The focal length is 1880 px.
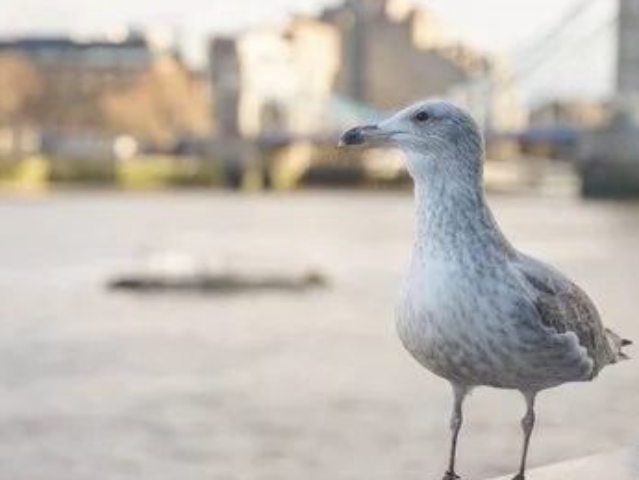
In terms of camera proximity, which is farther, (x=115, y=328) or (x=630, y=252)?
(x=630, y=252)

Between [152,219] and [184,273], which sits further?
[152,219]

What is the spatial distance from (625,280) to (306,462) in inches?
729

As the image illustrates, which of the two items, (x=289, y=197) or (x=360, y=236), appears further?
(x=289, y=197)

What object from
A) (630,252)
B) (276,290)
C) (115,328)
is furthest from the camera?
(630,252)

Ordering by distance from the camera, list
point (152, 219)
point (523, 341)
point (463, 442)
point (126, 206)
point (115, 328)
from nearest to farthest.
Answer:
point (523, 341), point (463, 442), point (115, 328), point (152, 219), point (126, 206)

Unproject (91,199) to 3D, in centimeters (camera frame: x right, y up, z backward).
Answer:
(-890, 159, -7305)

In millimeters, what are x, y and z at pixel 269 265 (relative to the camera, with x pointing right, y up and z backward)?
(-784, -406, -29398)

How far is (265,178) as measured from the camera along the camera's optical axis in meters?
77.7

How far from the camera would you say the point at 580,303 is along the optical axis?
2.71m

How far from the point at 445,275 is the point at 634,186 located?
195 ft

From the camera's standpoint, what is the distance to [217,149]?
77.6 metres

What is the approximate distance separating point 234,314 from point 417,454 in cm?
968

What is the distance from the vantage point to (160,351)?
16.8 meters

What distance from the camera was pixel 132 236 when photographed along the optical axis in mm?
41105

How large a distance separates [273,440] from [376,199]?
67726mm

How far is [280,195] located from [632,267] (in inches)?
1841

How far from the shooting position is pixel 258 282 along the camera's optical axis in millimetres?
22880

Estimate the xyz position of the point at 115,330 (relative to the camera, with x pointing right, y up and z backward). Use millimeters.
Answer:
(-2030, -905, -18649)

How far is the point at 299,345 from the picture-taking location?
57.1 feet

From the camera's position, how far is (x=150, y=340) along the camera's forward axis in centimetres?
1776

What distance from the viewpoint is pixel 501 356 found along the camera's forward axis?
251 centimetres

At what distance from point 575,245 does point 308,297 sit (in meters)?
15.3
